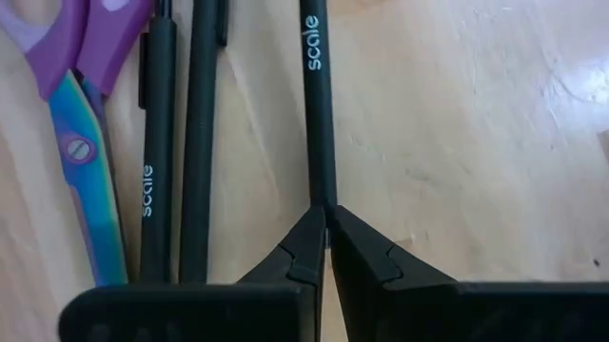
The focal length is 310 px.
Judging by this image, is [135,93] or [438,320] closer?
[438,320]

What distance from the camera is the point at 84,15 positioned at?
114mm

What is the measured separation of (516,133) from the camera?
0.406ft

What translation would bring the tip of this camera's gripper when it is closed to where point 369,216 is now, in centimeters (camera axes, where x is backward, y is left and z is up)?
(-1.0, -1.5, 0.0)

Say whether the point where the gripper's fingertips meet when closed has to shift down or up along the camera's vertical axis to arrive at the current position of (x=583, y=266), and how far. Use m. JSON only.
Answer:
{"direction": "down", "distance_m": 0.020}

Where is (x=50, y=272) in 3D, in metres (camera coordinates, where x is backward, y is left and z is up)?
(-0.114, 0.093, -0.038)

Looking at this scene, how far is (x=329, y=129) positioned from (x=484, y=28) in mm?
81

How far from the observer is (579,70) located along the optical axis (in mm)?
126

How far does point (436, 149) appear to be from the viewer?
122 millimetres

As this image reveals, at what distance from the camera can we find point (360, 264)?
7.2 cm

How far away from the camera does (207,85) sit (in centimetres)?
11.4

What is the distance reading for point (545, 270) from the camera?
0.397 ft

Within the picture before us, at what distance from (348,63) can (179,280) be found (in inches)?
4.05

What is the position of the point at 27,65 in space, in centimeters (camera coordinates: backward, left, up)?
(-11.8, 10.5, 4.0)

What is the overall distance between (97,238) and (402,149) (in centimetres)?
11.7

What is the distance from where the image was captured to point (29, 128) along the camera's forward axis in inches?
4.58

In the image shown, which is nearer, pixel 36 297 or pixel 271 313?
pixel 271 313

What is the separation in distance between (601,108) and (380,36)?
0.096m

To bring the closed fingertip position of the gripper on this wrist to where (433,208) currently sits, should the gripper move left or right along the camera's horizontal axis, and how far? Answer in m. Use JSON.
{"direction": "right", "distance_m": 0.041}

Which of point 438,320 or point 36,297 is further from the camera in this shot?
point 36,297

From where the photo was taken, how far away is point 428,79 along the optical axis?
124 mm

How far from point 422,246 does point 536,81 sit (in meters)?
0.083

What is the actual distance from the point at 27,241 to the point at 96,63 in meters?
0.071

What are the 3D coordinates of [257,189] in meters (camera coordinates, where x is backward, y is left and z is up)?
(-0.118, 0.017, -0.008)

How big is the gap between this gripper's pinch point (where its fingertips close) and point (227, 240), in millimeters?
40
